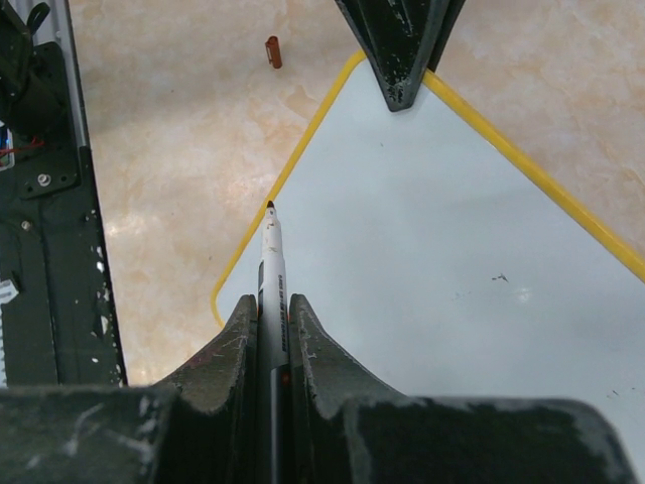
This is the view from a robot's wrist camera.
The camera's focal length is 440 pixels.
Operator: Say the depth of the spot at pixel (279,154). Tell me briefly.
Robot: 466 millimeters.
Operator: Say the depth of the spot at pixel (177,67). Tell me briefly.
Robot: 501 millimeters.
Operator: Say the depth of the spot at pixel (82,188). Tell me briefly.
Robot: 463 millimeters.
